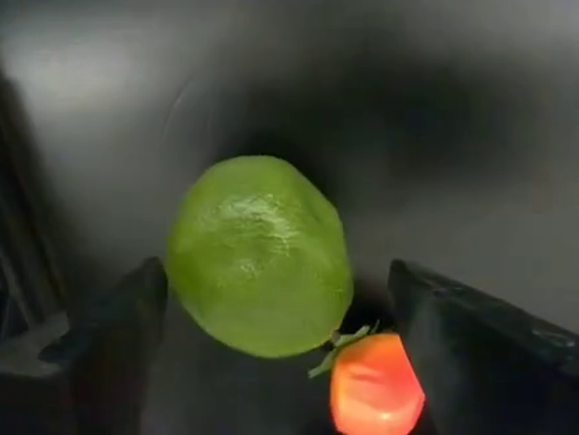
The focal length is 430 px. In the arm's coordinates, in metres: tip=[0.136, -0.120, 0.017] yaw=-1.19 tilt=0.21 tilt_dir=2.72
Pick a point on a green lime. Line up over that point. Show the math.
Green lime: at (259, 254)
Going straight down, the gripper lands at: (280, 277)
Gap right in the image ≈ -0.005 m
Gap up in the image ≈ 0.013 m
Image right, in the arm's axes = (cos(yaw), sin(yaw)) = (cos(-1.19), sin(-1.19)) = (0.372, -0.928)
Image up, in the arm's axes = (-sin(yaw), cos(yaw)) = (0.928, 0.372)
Move = gap right × image right + gap up × image up = -0.005 × (0.372, -0.928) + 0.013 × (0.928, 0.372) = (0.010, 0.009) m
Target = tip + move = (0.136, -0.120) + (0.010, 0.009) = (0.146, -0.111) m
Length of the move = √(0.010² + 0.009²) = 0.013 m
Lined up before moving (within 0.02 m)? 0.013 < 0.02, so yes
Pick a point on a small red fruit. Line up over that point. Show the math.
Small red fruit: at (376, 383)
Going straight down, the gripper lands at: (280, 277)
Gap right in the image ≈ 0.029 m
Gap up in the image ≈ -0.033 m
Image right, in the arm's axes = (cos(yaw), sin(yaw)) = (cos(-1.19), sin(-1.19)) = (0.372, -0.928)
Image up, in the arm's axes = (-sin(yaw), cos(yaw)) = (0.928, 0.372)
Move = gap right × image right + gap up × image up = 0.029 × (0.372, -0.928) + (-0.033) × (0.928, 0.372) = (-0.020, -0.039) m
Target = tip + move = (0.136, -0.120) + (-0.020, -0.039) = (0.116, -0.159) m
Length of the move = √((-0.020)² + (-0.039)²) = 0.044 m
Lined up before moving (within 0.02 m)? 0.044 ≥ 0.02, so no
